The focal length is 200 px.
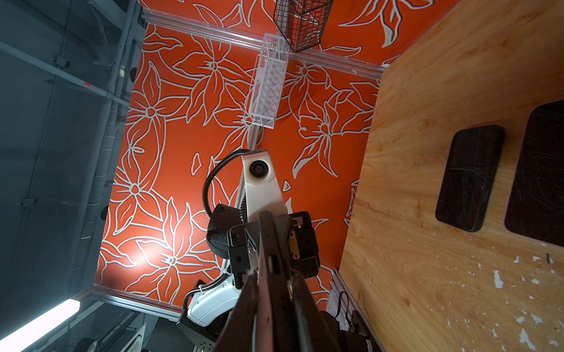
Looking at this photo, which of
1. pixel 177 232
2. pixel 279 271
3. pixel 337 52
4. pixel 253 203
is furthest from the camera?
pixel 177 232

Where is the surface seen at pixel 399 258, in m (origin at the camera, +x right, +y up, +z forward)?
(0.270, -0.180, 0.429)

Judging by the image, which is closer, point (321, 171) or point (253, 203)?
point (253, 203)

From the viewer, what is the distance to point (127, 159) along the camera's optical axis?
0.786 meters

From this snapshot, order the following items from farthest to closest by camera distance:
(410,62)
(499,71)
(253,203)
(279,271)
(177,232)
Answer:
(177,232), (410,62), (499,71), (253,203), (279,271)

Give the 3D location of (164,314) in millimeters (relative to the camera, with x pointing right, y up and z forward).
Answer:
(-430, -519, 760)

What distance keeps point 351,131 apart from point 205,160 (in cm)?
58.6

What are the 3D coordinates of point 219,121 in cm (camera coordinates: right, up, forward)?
(-22.1, 18.0, 78.3)

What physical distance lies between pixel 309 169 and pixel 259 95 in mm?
321

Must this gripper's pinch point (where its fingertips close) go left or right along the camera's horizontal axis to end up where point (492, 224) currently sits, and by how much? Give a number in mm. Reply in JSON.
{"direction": "right", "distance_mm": 295}

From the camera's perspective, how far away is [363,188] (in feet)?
2.217

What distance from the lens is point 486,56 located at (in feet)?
1.081

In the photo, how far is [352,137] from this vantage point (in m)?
0.780

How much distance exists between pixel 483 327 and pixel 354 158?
577 millimetres

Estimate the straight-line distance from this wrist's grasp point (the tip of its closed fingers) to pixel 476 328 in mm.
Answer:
344

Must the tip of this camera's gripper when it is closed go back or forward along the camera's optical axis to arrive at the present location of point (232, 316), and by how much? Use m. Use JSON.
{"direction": "back", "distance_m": 0.030}

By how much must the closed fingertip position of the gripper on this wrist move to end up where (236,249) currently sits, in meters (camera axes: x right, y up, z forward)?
(-0.043, -0.033, 0.127)

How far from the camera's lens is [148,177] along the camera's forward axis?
785 mm

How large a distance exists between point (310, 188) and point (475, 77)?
0.533m

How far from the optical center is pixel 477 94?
331 mm

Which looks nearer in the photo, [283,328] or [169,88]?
[283,328]

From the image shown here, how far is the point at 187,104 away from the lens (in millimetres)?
784

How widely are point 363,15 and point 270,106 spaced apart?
0.366 meters

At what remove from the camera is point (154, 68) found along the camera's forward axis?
786 millimetres

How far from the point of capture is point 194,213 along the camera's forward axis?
2.567ft

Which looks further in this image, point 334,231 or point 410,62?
point 334,231

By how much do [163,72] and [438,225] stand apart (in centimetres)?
96.9
